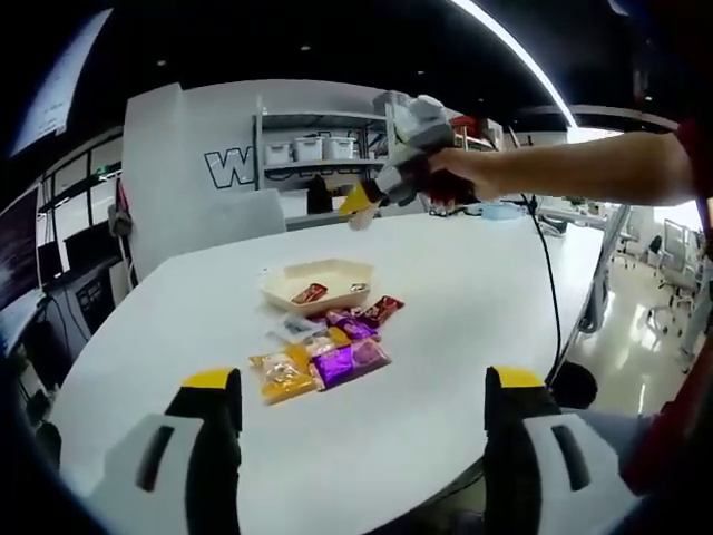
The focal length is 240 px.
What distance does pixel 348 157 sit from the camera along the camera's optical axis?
231.4cm

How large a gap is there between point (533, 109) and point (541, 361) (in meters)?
5.576

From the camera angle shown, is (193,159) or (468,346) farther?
(193,159)

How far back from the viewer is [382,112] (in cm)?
261.9

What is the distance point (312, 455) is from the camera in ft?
0.462

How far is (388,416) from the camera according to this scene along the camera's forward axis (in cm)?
17.9

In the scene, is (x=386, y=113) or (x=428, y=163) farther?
(x=386, y=113)

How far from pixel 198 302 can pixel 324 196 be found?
2.411 meters

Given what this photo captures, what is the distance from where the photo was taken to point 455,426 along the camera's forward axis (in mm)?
156

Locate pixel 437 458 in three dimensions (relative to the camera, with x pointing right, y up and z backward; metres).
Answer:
(0.059, -0.147, -0.130)

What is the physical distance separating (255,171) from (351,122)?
129.3 cm

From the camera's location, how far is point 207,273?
609 millimetres

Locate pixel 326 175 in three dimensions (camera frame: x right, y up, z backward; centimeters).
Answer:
(-43.1, 116.8, -280.6)

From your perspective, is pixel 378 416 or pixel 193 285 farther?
pixel 193 285

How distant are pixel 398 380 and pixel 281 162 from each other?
90.93 inches

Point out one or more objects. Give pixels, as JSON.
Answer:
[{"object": "outstretched bare forearm", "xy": [591, 167]}]

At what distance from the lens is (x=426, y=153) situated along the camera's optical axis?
0.836ft

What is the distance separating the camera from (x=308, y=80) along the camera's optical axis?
2.350 meters
